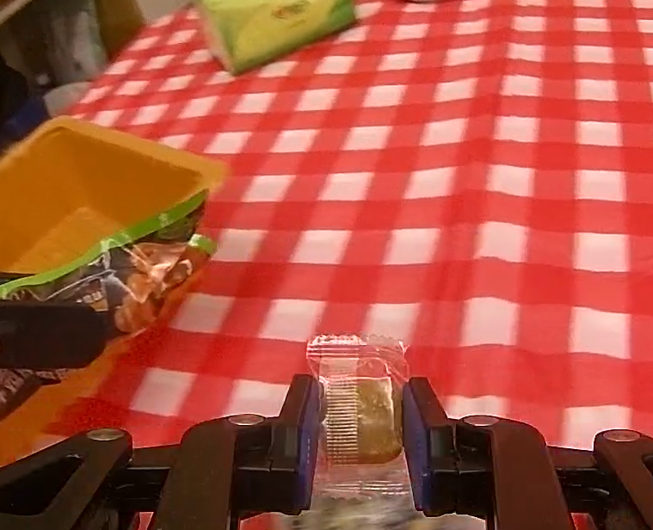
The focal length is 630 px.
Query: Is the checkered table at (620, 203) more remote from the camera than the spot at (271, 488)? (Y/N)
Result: Y
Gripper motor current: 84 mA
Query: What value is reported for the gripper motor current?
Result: 84 mA.
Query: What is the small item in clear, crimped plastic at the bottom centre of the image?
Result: It appears to be an individually wrapped candy.
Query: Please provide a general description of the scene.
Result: A gripper is positioned over a table covered with a patterned cloth, with a small wrapped item between its fingers. A container and a glossy package with green edging are on the left, and a green and yellow package lies towards the back.
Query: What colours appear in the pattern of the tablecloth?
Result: Red and white.
